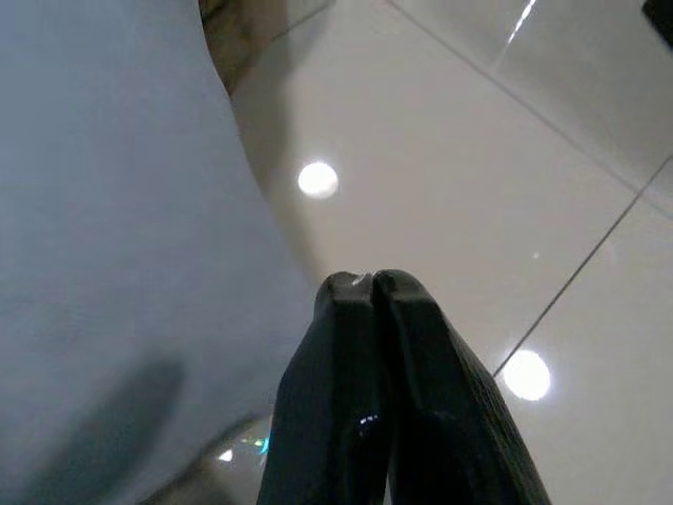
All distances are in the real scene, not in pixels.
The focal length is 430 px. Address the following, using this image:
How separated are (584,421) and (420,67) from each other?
0.55 meters

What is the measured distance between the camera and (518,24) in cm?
76.4

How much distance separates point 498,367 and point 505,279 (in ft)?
0.38

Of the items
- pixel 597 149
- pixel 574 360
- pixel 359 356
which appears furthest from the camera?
pixel 597 149

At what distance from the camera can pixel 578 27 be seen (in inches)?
30.86

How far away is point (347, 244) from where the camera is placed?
0.56 m

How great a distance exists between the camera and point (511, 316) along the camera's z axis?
1.815ft

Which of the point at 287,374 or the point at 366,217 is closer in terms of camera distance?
the point at 287,374

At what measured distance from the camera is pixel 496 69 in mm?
711

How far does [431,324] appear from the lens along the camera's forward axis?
2.83 inches

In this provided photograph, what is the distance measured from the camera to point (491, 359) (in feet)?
1.75

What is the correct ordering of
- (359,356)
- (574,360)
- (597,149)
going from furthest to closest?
1. (597,149)
2. (574,360)
3. (359,356)

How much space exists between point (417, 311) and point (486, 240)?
1.788 feet

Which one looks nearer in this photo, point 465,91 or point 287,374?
point 287,374

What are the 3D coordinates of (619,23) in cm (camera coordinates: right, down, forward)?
(53.4, -42.6, 79.9)

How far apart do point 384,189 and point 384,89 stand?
0.574ft

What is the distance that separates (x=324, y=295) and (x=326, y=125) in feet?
1.88

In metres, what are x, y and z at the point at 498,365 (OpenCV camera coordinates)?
(0.204, 0.144, 0.531)

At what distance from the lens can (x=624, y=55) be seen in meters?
0.77

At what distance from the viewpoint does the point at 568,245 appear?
0.59 meters

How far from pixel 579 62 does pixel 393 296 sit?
86.5 cm

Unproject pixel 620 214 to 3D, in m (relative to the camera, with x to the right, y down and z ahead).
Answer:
(0.418, -0.053, 0.621)

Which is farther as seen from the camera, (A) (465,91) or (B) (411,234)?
(A) (465,91)
